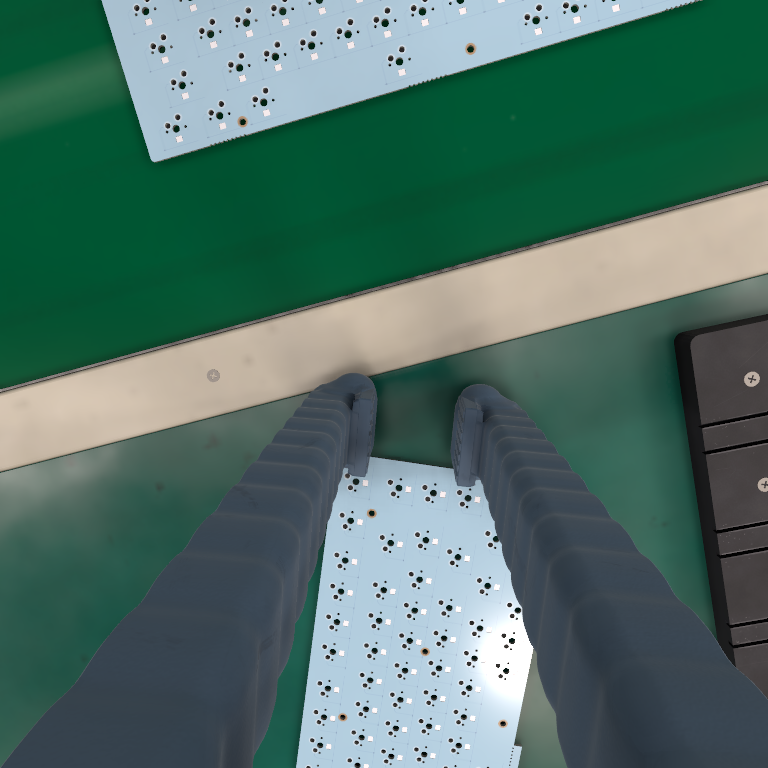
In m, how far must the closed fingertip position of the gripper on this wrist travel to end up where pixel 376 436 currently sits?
0.026

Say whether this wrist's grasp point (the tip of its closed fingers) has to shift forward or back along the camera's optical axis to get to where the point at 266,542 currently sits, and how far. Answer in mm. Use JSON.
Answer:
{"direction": "back", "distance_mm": 182}

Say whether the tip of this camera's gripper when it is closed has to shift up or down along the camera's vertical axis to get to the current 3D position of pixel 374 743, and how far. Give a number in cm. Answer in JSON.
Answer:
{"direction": "down", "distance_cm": 19.1}

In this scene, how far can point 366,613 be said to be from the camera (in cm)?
33.1

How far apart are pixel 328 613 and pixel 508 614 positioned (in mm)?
102

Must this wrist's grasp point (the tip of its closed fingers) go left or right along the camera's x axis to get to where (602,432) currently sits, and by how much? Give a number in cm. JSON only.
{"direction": "right", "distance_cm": 10.1}

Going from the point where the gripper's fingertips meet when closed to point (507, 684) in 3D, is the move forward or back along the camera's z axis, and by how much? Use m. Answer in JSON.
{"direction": "forward", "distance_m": 0.032}

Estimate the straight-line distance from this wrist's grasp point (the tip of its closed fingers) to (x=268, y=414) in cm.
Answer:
8.1

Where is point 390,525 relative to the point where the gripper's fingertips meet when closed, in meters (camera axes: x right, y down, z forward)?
(-0.012, 0.056, 0.019)

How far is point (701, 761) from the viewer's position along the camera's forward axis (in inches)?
2.82

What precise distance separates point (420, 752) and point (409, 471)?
0.568 feet

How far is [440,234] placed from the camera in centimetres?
30.6

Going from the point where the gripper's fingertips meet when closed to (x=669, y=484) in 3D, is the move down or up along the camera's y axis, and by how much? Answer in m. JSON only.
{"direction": "down", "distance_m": 0.032}

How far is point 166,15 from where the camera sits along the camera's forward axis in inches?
11.45

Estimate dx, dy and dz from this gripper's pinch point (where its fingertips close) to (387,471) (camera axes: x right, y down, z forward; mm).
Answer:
(-14, 25, 14)

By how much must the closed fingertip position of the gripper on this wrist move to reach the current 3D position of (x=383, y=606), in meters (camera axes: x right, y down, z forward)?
(-0.016, 0.104, 0.028)

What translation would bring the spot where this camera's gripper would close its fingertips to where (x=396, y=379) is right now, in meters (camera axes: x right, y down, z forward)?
(-0.009, -0.025, 0.009)

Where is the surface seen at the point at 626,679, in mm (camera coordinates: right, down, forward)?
(37, 45, 87)

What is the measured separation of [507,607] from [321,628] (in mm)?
107

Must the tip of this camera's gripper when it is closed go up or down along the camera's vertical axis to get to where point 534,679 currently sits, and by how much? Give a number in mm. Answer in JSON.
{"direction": "down", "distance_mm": 149}
